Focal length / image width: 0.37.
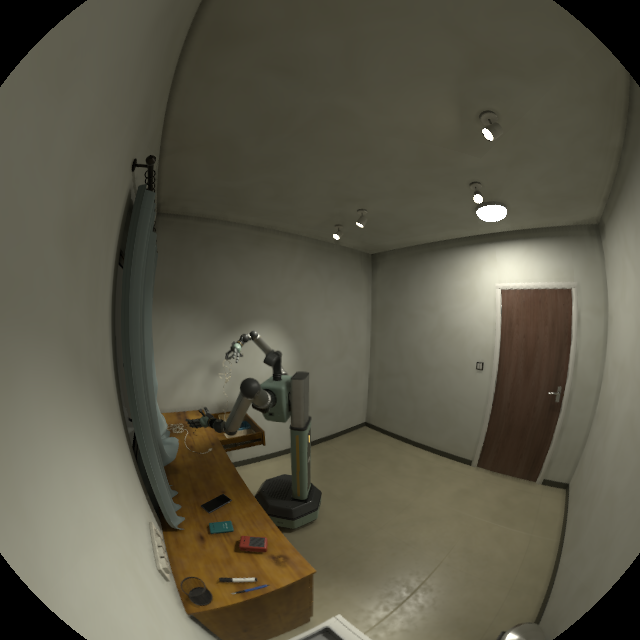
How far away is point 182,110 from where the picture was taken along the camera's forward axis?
64.9 cm

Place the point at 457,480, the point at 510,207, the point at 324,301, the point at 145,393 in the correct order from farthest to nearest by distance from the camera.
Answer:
the point at 324,301 → the point at 457,480 → the point at 510,207 → the point at 145,393

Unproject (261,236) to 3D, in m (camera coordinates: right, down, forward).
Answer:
(-0.609, -0.869, 2.331)

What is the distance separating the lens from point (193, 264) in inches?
76.09

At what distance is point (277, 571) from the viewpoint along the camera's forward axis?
1.658 ft

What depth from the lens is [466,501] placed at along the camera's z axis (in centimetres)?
145.9

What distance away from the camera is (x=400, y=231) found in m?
2.330

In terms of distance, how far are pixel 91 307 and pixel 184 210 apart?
1808mm

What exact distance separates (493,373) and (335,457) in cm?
201.0

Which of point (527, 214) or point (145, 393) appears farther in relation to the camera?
point (527, 214)

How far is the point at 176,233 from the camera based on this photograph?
5.932 feet

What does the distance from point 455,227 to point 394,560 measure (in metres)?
2.915

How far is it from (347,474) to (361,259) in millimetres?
2721

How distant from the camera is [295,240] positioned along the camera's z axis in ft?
8.465

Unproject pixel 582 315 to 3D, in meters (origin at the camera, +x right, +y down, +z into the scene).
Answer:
(2.360, -0.040, 1.201)

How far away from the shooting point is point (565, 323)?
1353mm

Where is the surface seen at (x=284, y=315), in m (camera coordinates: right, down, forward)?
(-0.379, -0.048, 2.532)

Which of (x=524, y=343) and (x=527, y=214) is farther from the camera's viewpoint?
(x=524, y=343)

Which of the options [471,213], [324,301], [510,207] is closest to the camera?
[510,207]

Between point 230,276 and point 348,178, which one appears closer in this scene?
point 348,178

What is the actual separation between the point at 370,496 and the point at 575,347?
237.1 cm

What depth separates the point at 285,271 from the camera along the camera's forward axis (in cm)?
252.1

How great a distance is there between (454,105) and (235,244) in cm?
211.0
